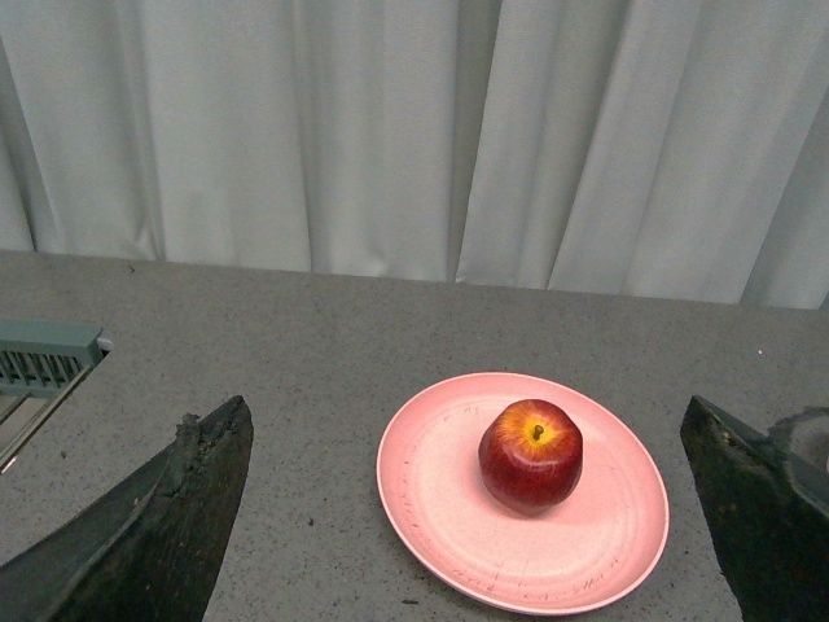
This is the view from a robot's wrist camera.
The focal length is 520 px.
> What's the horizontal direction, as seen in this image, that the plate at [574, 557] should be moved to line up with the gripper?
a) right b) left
b) left
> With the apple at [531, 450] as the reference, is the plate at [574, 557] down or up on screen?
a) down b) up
a) down
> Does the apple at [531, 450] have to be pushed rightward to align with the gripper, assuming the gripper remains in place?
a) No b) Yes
a) No
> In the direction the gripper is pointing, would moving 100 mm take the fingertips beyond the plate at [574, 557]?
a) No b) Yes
a) No
